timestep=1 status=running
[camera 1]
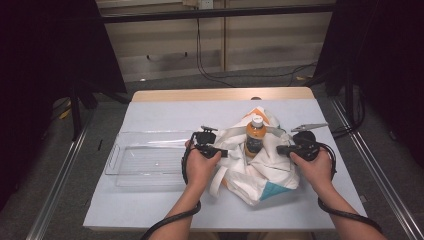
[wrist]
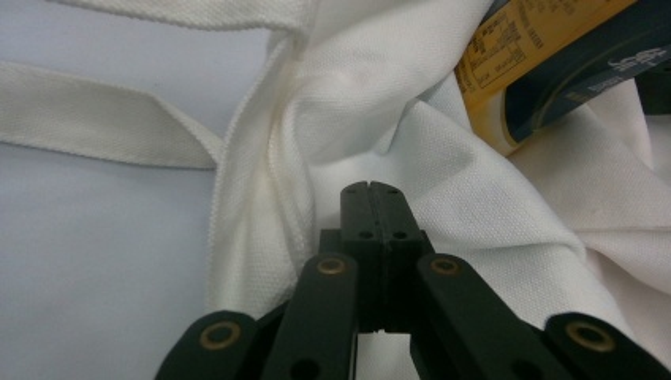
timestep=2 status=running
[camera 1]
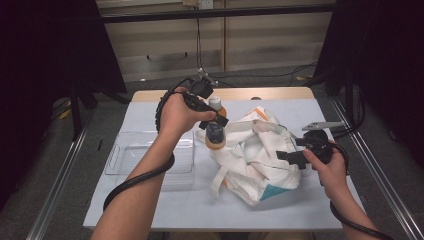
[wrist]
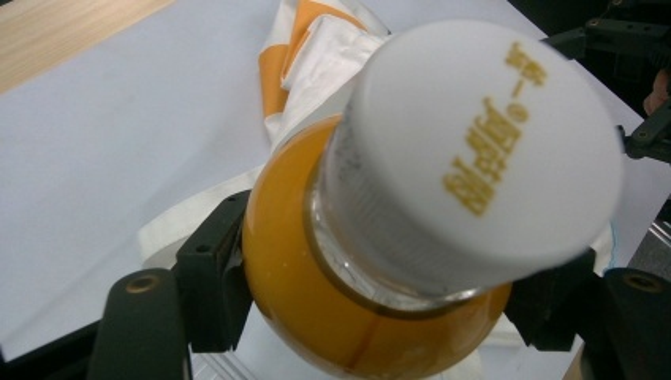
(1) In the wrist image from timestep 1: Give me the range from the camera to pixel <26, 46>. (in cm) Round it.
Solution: about 11 centimetres
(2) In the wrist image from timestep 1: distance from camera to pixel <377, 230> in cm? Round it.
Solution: about 8 centimetres
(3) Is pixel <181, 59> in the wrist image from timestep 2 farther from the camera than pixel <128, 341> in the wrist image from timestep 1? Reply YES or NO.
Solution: YES
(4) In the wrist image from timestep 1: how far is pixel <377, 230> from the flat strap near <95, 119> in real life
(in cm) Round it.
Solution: about 10 centimetres
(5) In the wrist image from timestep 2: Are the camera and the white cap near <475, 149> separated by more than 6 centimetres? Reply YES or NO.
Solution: NO
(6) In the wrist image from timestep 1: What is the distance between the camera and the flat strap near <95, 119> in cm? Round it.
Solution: about 11 centimetres
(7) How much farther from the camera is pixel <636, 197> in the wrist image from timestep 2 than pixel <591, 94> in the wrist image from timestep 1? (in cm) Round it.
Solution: 24 centimetres
